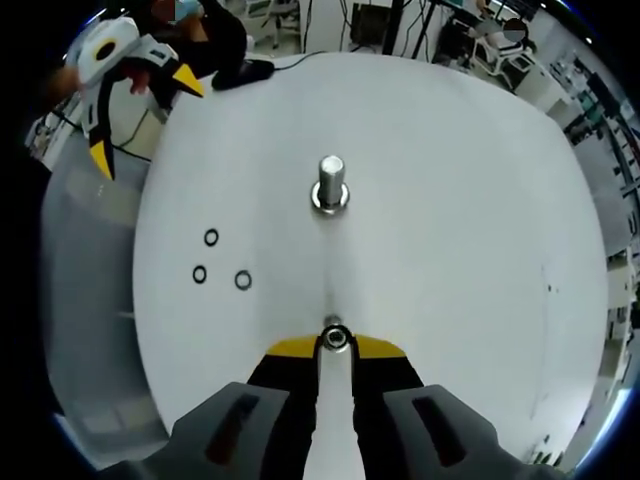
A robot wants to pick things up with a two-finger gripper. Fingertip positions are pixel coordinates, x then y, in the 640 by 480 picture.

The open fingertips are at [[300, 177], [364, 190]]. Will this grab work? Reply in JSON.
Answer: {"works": true}

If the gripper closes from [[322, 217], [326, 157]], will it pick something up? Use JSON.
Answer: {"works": true}

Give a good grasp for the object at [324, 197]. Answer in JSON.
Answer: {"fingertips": [[306, 184], [355, 186]]}

